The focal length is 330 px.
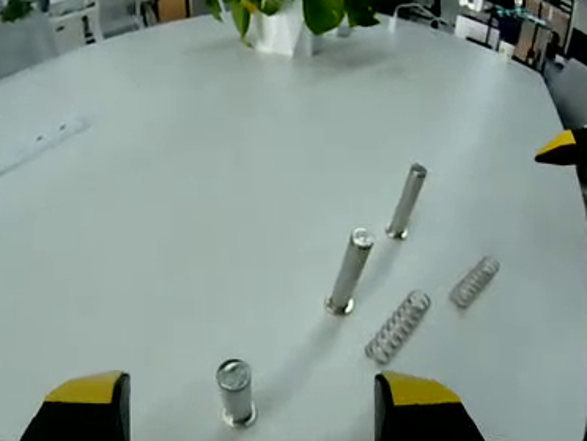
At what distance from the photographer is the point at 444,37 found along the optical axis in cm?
121.2

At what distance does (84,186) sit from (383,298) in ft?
0.860

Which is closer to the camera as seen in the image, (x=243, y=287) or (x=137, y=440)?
(x=137, y=440)

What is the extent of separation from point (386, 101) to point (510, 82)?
652mm

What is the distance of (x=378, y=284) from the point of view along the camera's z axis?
20.8 cm

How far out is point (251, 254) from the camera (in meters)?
0.218

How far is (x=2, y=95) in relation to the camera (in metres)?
0.480

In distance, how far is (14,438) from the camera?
9.9 cm

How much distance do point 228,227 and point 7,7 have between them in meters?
3.224

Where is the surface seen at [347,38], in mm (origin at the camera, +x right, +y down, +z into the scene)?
(159, -487, 799)

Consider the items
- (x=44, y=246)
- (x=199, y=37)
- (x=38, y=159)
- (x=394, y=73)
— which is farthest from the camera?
(x=199, y=37)

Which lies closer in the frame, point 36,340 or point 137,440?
point 137,440

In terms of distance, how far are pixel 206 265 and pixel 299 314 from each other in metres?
0.067

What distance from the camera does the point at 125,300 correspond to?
0.179m

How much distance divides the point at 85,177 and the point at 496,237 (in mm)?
377

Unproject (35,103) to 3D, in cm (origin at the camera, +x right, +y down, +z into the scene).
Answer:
(-43.4, -21.2, 42.2)

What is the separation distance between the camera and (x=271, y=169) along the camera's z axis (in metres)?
0.292

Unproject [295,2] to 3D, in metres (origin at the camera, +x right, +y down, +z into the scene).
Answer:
(0.016, -0.374, 0.487)

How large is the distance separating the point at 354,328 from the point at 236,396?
0.316 feet

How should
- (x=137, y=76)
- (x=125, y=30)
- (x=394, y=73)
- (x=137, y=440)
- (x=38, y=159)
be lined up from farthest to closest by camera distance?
(x=125, y=30) → (x=394, y=73) → (x=137, y=76) → (x=38, y=159) → (x=137, y=440)

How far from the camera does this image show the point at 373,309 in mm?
194

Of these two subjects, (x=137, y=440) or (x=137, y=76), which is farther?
(x=137, y=76)

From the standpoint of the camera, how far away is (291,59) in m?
0.578
